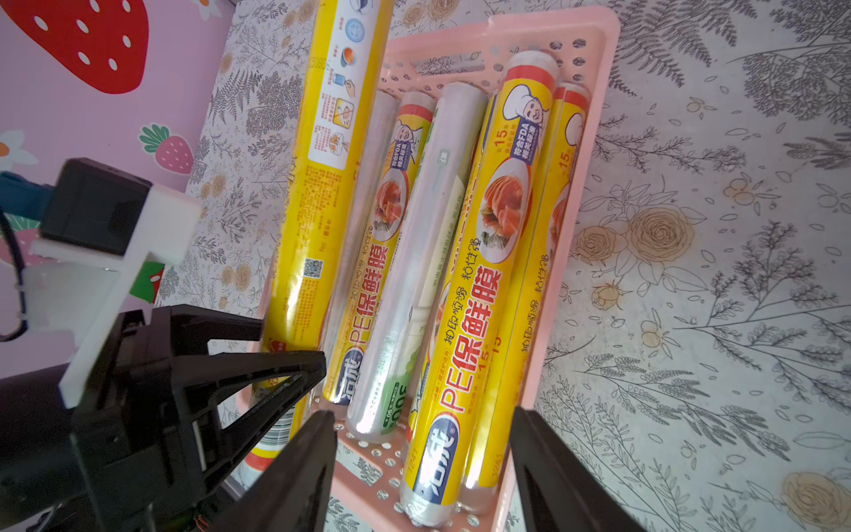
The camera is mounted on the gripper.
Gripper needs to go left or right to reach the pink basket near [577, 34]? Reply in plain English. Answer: To line up with the pink basket, the gripper must shift right.
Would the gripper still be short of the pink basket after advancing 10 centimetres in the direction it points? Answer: Yes.
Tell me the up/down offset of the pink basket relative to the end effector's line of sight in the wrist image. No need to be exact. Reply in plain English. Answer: In the wrist camera image, the vertical offset of the pink basket from the gripper's pointing line is 12 centimetres up.
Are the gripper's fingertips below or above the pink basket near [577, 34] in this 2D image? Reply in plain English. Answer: In the 2D image, the gripper's fingertips are below the pink basket near [577, 34].
